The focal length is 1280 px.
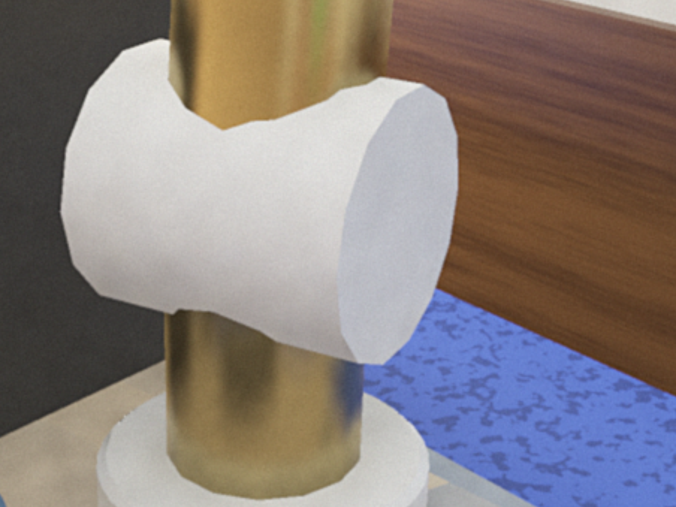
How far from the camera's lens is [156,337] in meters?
0.69

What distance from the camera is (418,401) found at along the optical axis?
0.67m

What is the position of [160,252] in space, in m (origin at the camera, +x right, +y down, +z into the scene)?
(-0.065, -0.001, 0.475)

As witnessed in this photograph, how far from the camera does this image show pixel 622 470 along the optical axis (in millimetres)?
608

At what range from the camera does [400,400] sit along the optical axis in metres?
0.67

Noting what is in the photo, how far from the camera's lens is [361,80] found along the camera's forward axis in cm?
46.8

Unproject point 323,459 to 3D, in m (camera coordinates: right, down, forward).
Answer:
(-0.006, 0.084, 0.517)

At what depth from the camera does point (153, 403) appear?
585mm

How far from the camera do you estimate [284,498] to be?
1.690 ft

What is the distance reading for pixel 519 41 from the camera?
39.93 inches

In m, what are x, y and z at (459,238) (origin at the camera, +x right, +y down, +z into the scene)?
(0.107, -0.013, 1.116)

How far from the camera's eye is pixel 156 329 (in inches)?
27.07
